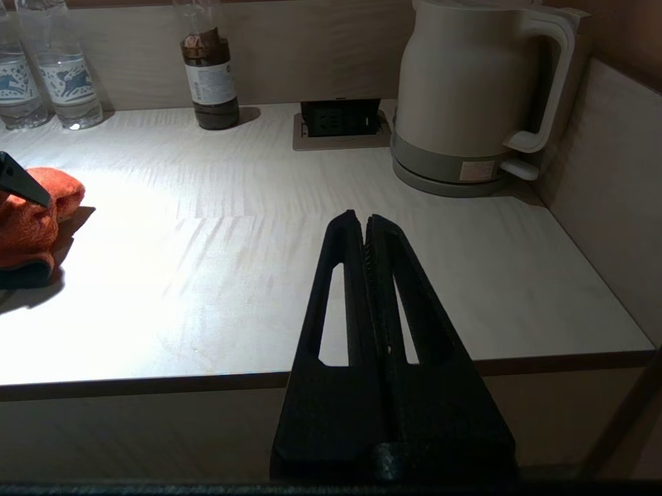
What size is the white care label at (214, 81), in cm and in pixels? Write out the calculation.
True size: about 6.0 cm
Edge pixels: (189, 86), (232, 78)
Apparent size = sqrt((232 - 189)^2 + (86 - 78)^2) = 44 px
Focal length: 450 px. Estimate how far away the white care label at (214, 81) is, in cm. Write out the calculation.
Depth = focal length * true size / apparent size = 450 * 6.0 / 44 = 61.4 cm
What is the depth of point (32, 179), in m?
0.405
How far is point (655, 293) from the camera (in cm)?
32.9
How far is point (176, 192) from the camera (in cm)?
52.0
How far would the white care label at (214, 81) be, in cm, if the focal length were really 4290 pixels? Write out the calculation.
Depth = focal length * true size / apparent size = 4290 * 6.0 / 44 = 585.0 cm
